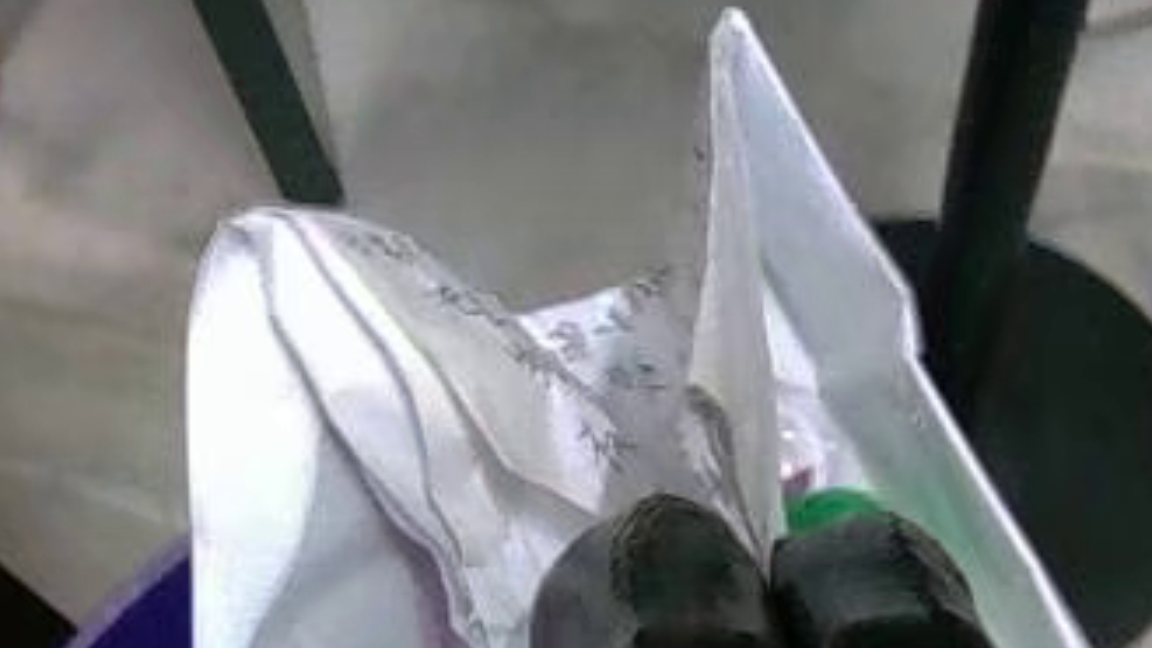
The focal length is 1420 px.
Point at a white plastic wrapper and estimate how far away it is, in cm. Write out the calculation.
Location: (407, 443)
Endpoints: (196, 636), (935, 397)
Size in the image = √((935 − 196)² + (636 − 397)²) = 777 px
Actual size ≈ 7.1 cm
Depth = focal length × actual size / size in the image = 1420 × 7.1 / 777 = 13.0 cm
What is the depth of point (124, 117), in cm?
89.5
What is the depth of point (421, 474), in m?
0.119
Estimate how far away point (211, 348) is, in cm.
12.0
